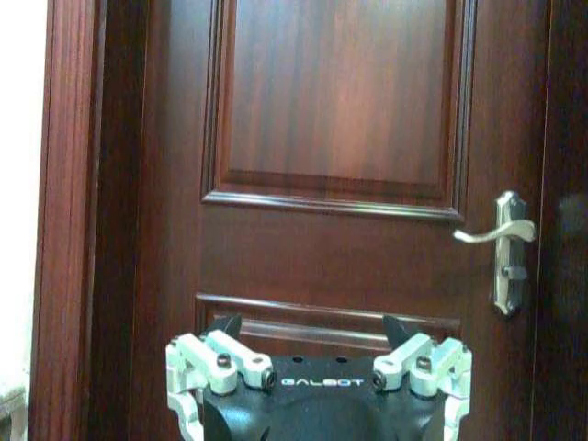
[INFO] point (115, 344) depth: 49.4 cm
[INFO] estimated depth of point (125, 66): 48.8 cm
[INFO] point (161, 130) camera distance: 53.8 cm
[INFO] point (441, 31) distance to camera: 50.3 cm
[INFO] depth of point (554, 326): 44.2 cm
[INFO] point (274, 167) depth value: 52.5 cm
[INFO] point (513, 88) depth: 49.1 cm
